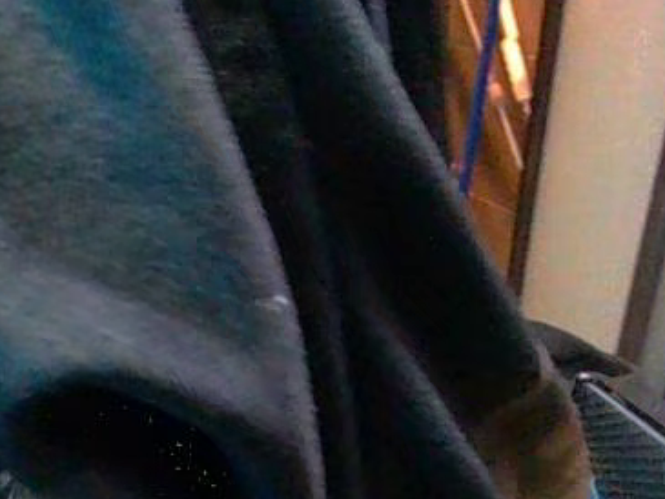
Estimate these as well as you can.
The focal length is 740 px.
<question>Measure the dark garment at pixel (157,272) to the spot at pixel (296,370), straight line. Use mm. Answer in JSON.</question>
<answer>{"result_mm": 14}</answer>
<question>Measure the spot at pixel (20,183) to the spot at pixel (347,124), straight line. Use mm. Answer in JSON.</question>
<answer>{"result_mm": 31}</answer>
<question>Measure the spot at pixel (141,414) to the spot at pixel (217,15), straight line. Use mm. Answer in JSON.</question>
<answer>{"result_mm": 36}</answer>
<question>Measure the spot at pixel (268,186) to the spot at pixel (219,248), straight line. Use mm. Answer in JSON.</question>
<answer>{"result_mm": 13}</answer>
